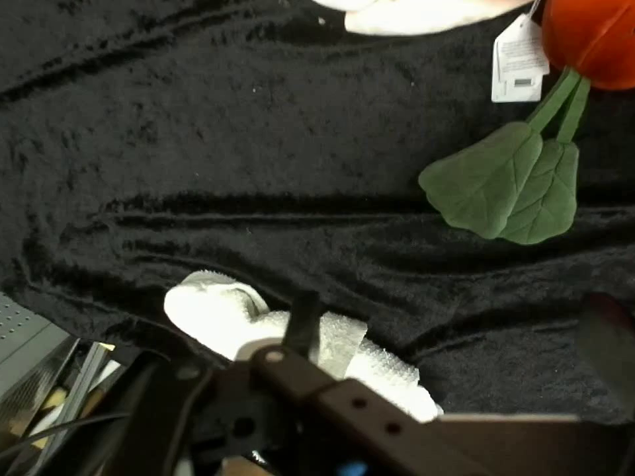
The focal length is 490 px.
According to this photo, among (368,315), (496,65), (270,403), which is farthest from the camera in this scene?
(368,315)

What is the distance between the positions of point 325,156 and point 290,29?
0.087 meters

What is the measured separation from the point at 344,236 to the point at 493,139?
133 mm

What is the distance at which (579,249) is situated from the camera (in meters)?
0.349

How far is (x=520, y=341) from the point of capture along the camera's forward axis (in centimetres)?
38.2

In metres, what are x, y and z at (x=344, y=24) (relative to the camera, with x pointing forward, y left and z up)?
(0.320, -0.018, 0.140)

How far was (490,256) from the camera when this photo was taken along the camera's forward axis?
0.362 m

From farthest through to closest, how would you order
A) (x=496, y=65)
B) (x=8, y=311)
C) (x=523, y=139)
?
(x=8, y=311)
(x=496, y=65)
(x=523, y=139)

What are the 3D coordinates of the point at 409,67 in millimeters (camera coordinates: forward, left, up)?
(323, -62, 115)

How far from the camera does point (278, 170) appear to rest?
364mm

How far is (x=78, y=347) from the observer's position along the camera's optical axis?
1437mm

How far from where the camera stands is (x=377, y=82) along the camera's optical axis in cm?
33.0

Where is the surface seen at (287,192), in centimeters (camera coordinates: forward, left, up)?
(36.8, 2.2, 3.4)

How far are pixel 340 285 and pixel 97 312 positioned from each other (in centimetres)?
20.5

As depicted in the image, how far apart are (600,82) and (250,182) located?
24.1cm

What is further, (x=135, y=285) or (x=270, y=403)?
(x=135, y=285)

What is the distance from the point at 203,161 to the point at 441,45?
18.8 centimetres

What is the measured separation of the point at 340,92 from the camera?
33.6 cm

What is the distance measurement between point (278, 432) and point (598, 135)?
310 mm

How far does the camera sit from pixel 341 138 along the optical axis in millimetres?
348

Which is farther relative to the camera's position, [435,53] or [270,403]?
[435,53]

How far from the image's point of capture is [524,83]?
315mm
